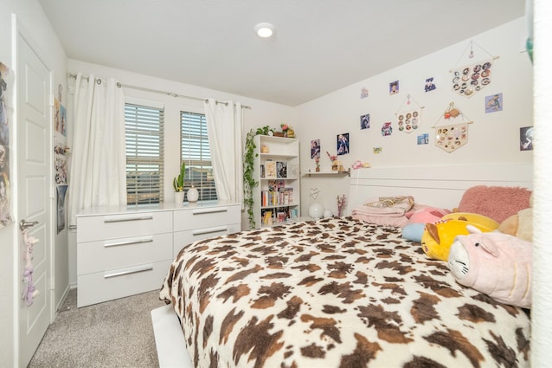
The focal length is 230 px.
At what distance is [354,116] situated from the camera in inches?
123

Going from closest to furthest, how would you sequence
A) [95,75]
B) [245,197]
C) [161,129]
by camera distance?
[95,75]
[161,129]
[245,197]

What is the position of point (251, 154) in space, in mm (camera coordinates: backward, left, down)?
(-3534, 371, -443)

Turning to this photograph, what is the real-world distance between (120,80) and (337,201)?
10.2 feet

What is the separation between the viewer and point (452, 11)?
178 cm

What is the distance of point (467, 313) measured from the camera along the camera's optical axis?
0.81 metres

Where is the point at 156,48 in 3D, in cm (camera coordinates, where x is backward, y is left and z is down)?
(-229, 117, -132)

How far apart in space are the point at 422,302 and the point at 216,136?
2965 millimetres

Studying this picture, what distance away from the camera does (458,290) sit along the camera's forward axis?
0.95m

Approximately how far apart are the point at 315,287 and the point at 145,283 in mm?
2119

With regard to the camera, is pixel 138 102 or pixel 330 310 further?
pixel 138 102

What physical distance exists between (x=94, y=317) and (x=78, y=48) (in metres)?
2.49

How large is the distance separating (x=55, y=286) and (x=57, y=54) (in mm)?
2026

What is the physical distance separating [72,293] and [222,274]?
229 cm

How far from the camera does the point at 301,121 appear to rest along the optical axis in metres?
4.05

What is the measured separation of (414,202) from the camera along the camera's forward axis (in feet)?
7.87

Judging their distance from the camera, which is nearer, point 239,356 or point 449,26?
point 239,356

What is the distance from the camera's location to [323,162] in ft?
11.8

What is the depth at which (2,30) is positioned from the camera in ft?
3.85

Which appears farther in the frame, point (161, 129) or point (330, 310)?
point (161, 129)

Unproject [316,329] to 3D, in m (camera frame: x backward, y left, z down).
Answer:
(-0.70, -0.12, 0.44)

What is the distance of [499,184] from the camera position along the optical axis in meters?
1.89

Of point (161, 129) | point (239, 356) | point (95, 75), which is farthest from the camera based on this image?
point (161, 129)
